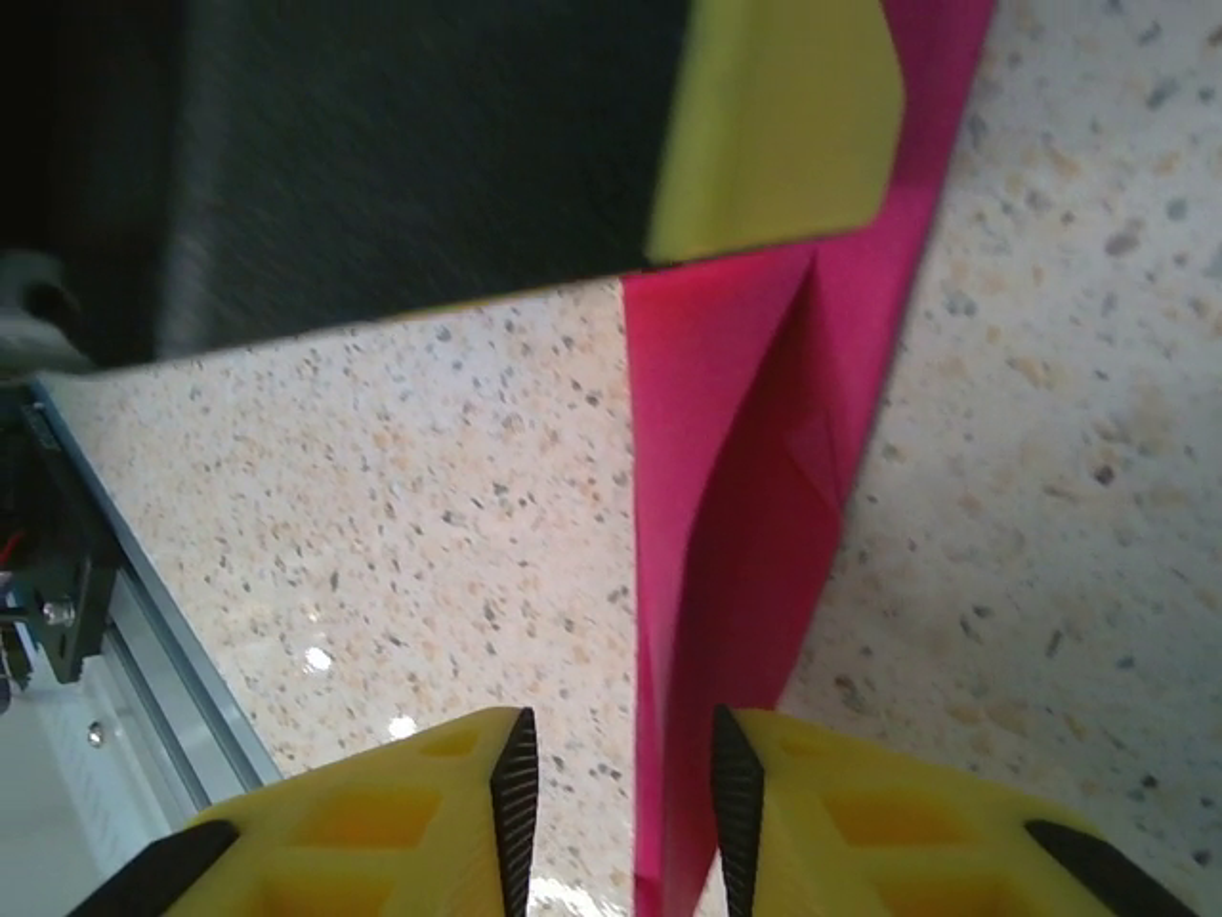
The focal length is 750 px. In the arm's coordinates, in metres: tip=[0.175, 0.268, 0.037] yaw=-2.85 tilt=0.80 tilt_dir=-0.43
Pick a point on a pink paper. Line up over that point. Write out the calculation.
Pink paper: at (757, 352)
Going straight down, the gripper lands at: (735, 695)
Offset right in the image ≈ 0.005 m
Offset up in the image ≈ 0.052 m
Image right, in the arm's axes = (cos(yaw), sin(yaw)) = (cos(-2.85), sin(-2.85)) = (-0.958, -0.287)
Image up, in the arm's axes = (-sin(yaw), cos(yaw)) = (0.287, -0.958)
Move = offset right × image right + offset up × image up = 0.005 × (-0.958, -0.287) + 0.052 × (0.287, -0.958) = (0.010, -0.051) m
New position = tip + move = (0.175, 0.268) + (0.010, -0.051) = (0.185, 0.217) m
Length of the move = √(0.010² + (-0.051)²) = 0.052 m
Lined up already (within 0.02 m)? 0.052 ≥ 0.02, so no
